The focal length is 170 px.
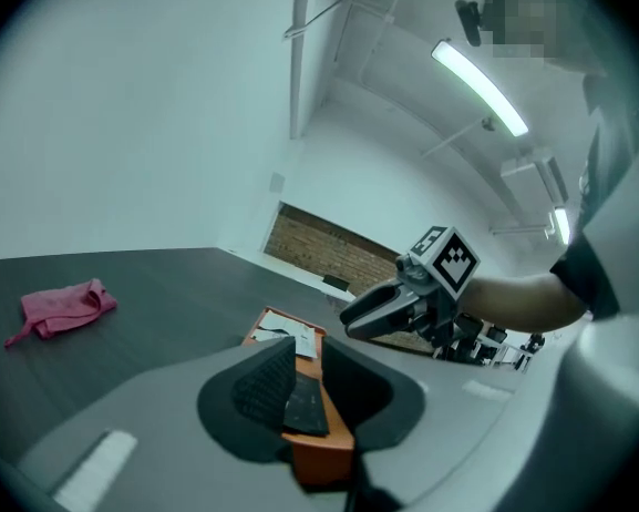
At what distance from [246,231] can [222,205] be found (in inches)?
25.85

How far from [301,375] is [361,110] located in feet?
8.964

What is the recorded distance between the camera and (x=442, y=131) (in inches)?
64.67

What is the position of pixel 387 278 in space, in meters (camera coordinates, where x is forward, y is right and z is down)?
(2.210, 0.924, 0.307)

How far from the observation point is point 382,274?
7.198ft

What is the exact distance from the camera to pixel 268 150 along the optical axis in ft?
3.856

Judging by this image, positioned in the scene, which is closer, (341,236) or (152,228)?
(152,228)

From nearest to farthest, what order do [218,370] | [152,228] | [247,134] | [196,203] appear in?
[218,370] → [152,228] → [196,203] → [247,134]

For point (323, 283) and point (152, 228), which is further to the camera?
point (323, 283)

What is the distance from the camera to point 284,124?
1.214 m

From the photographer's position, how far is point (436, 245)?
0.177 metres

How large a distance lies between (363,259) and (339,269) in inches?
13.66

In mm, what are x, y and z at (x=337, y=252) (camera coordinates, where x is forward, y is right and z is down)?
(2069, 219, -48)

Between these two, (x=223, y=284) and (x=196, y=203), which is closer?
(x=223, y=284)

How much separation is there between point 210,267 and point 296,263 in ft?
4.588

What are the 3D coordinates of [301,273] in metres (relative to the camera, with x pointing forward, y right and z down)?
(1.505, -0.160, 0.156)

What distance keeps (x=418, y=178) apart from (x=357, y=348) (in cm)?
262.6

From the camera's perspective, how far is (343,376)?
84 millimetres

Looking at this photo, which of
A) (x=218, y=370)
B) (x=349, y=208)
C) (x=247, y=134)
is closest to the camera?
(x=218, y=370)

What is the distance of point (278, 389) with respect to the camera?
86 millimetres

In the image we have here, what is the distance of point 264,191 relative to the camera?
5.096 feet

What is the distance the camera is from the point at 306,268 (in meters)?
2.015

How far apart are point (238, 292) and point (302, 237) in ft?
4.985
